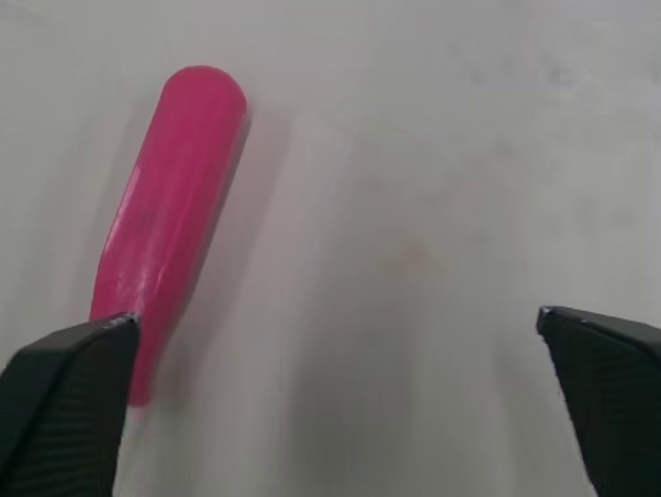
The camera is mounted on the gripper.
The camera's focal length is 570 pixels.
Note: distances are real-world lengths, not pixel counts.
Length of the straight line joining the point at 276,220 and the point at 240,263? 14 mm
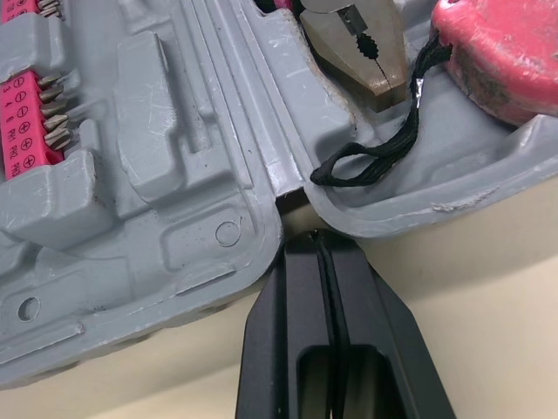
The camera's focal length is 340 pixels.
Length of the straight line joining the point at 445,140 and the point at 104,52? 131 mm
